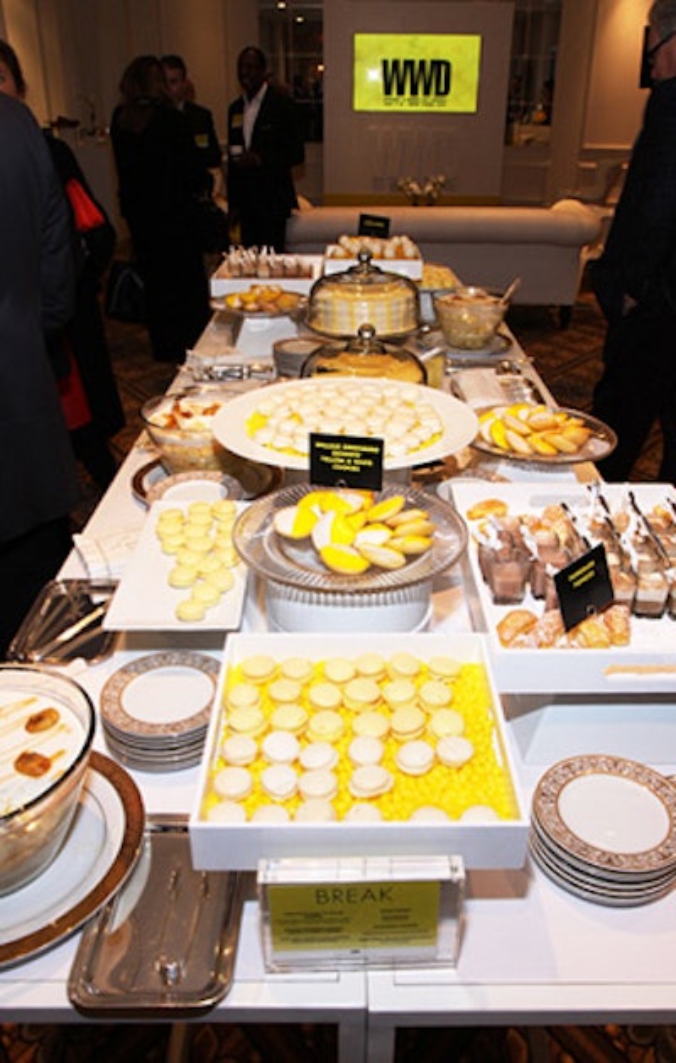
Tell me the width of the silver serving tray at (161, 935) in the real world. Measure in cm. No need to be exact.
17 centimeters
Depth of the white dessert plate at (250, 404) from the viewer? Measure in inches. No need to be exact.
It's about 85 inches away.
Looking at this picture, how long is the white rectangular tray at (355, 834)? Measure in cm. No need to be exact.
35 centimeters.
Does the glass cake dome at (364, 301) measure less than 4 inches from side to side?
No
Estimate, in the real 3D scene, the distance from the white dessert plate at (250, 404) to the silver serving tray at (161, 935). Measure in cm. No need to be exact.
Around 96 centimeters, point to point.
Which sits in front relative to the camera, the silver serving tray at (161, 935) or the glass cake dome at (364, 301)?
The closer one is the silver serving tray.
